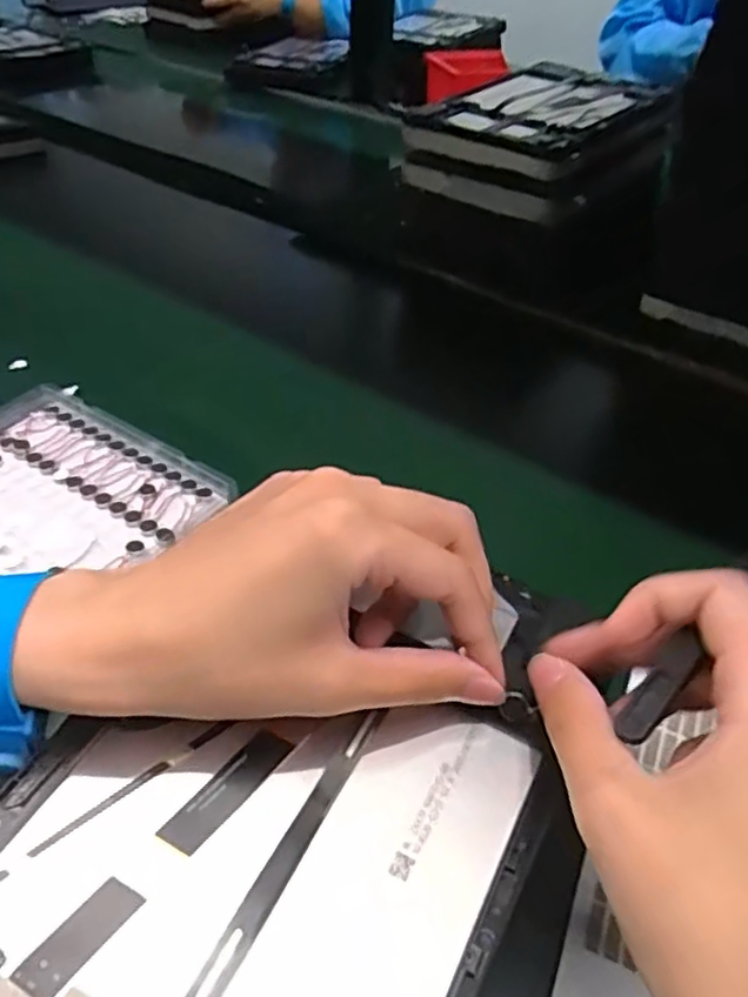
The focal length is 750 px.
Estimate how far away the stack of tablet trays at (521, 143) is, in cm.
70.2
